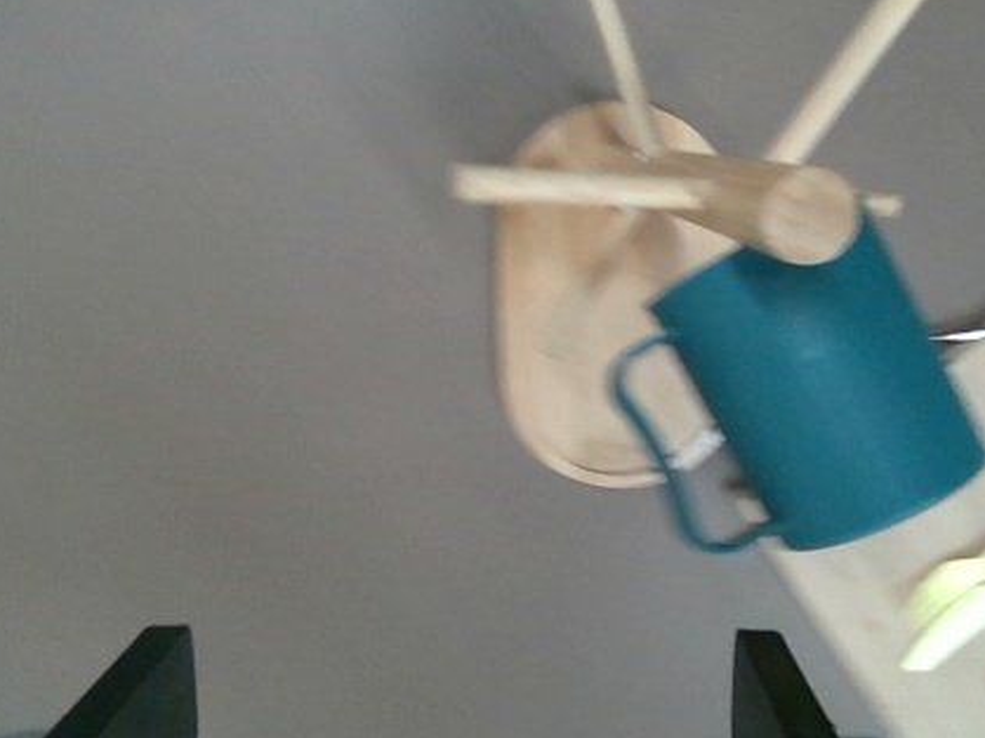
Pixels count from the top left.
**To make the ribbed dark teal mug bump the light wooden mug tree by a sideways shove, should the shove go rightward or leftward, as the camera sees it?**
leftward

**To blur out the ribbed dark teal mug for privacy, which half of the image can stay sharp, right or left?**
left

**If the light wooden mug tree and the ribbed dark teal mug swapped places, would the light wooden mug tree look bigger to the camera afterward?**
yes

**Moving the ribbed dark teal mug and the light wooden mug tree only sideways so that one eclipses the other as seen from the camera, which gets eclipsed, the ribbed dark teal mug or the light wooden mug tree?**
the light wooden mug tree

